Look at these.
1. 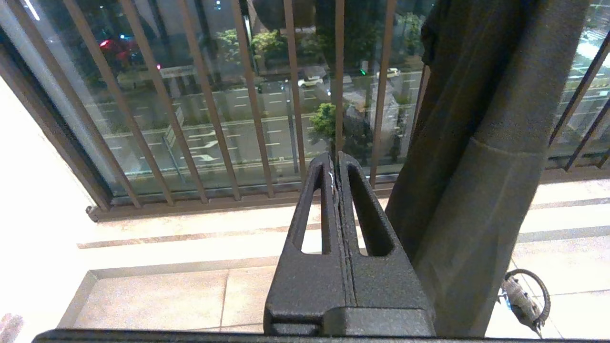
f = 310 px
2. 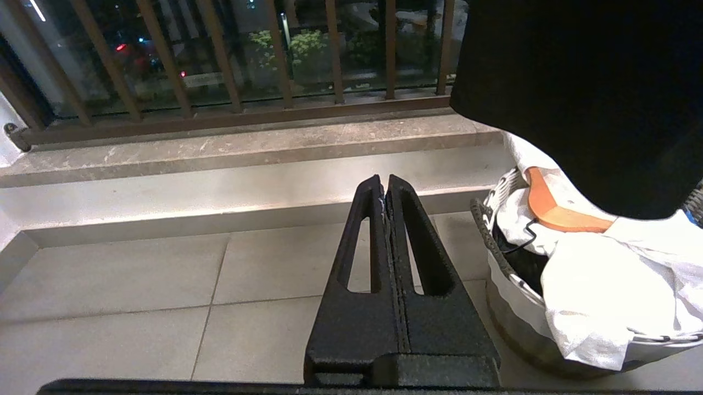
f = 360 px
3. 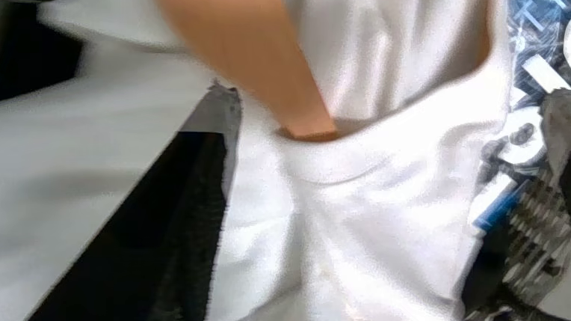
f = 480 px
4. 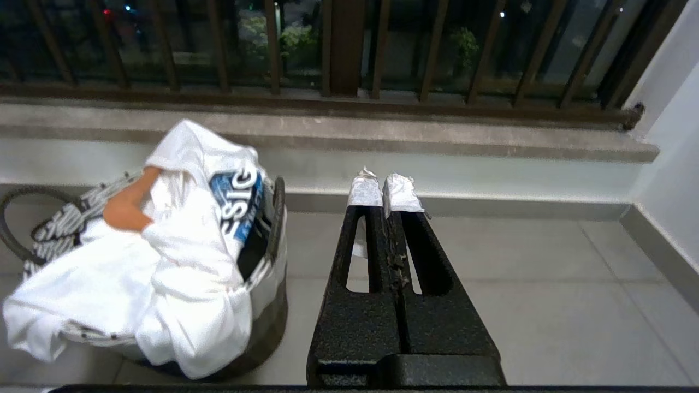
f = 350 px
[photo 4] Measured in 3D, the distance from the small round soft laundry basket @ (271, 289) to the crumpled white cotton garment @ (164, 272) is 0.149 meters.
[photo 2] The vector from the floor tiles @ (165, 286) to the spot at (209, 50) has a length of 0.595 meters.
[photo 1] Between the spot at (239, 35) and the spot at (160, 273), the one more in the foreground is the spot at (239, 35).
